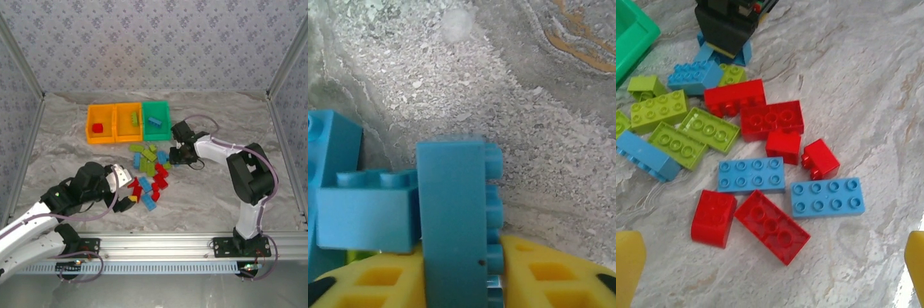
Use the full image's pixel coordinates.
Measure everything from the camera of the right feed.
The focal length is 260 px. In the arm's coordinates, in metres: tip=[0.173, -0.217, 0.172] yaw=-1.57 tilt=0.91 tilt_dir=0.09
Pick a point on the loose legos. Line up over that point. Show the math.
Loose legos: pixel (786, 146)
Going straight down, the gripper lands at: (793, 265)
Error right in the picture ≈ -0.002 m
Error up in the picture ≈ 0.101 m
Picture right, in the arm's axes = (cos(yaw), sin(yaw)) = (cos(-1.57), sin(-1.57)) = (0.001, -1.000)
Picture up, in the arm's axes = (-sin(yaw), cos(yaw)) = (1.000, 0.001)
Move = error right × picture right + error up × picture up = -0.002 × (0.001, -1.000) + 0.101 × (1.000, 0.001) = (0.101, 0.002) m
Goal = tip + move = (0.173, -0.217) + (0.101, 0.002) = (0.274, -0.215) m
Length of the move = √(0.101² + 0.002²) = 0.101 m
Lined up before the move (within 0.02 m)? 0.101 ≥ 0.02, so no
